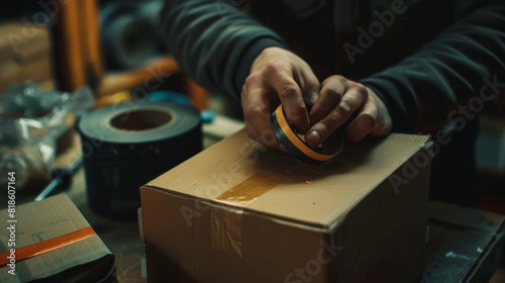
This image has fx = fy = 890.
Q: Which lies at a shorter distance from the camera: the orange and black tape roll located at (300, 143) or the roll of tape on table located at (133, 151)?
A: the orange and black tape roll
Q: How long is the roll of tape on table located at (133, 151) please in mm?
A: 186 millimetres
Q: Checking: how far is the orange and black tape roll located at (300, 143) from the roll of tape on table located at (133, 151) in mm?
A: 265 millimetres
Q: Measure the width of the orange and black tape roll located at (300, 143) from the image. Answer in mm.
A: 84 millimetres
